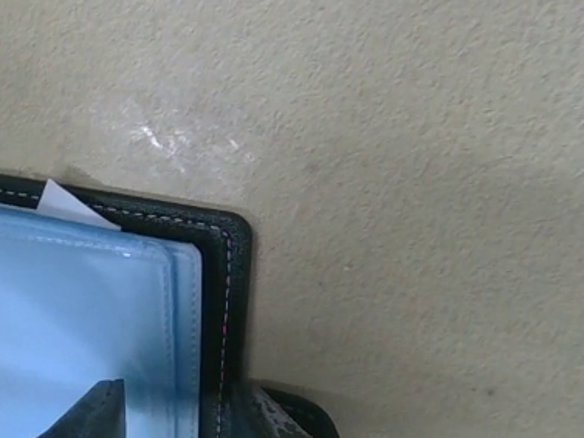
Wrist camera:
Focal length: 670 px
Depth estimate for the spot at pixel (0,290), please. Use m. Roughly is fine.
Roughly 0.15 m.
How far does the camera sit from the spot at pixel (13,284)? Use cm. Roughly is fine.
14 cm.
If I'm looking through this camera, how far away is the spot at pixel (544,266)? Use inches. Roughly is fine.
It's roughly 5 in from the lens.
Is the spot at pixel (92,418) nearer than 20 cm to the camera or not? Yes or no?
Yes
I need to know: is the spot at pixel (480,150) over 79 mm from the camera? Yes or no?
Yes
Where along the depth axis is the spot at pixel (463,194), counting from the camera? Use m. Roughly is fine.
Depth: 0.12 m.
